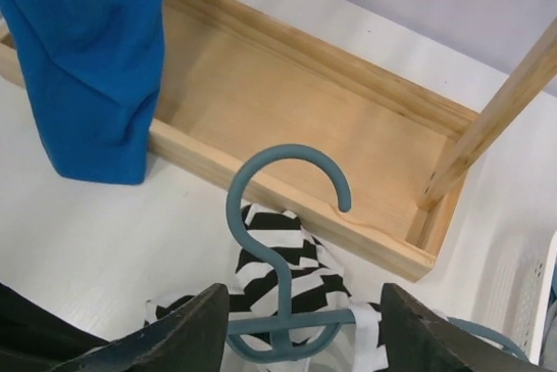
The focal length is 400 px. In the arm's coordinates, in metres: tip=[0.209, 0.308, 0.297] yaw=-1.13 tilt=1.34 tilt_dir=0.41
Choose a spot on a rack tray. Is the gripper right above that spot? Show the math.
Rack tray: at (324, 121)
Going straight down, the gripper lands at: (290, 328)
Offset right in the image: about 0.055 m
Offset up in the image: about 0.329 m
Image right, in the arm's axes = (cos(yaw), sin(yaw)) = (cos(-1.13), sin(-1.13)) = (0.427, -0.904)
Image up, in the arm's axes = (-sin(yaw), cos(yaw)) = (0.904, 0.427)
Move = offset right * image right + offset up * image up = 0.055 * (0.427, -0.904) + 0.329 * (0.904, 0.427) = (0.321, 0.091) m
Goal = tip + move = (0.209, 0.308) + (0.321, 0.091) = (0.530, 0.399) m
Distance to move = sqrt(0.321^2 + 0.091^2) = 0.334 m
Lined up (within 0.02 m)? 0.334 >= 0.02, so no
